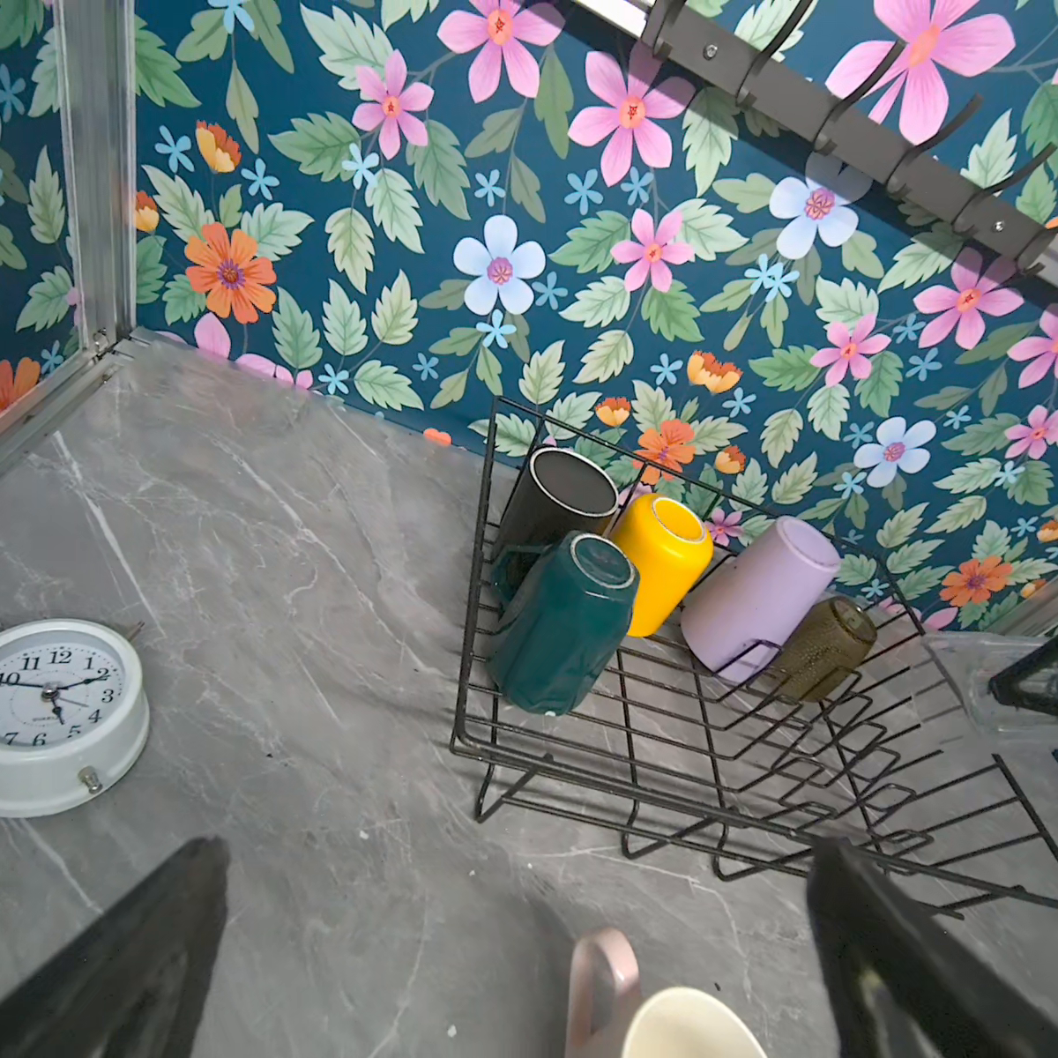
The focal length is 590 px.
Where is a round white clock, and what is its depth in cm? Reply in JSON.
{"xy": [45, 703], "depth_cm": 30.1}
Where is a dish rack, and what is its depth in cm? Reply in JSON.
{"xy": [721, 769], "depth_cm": 49.6}
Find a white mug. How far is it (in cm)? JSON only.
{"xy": [680, 1023], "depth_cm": 26.8}
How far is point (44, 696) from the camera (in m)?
0.30
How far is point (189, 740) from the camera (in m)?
0.35
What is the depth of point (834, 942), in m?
0.09
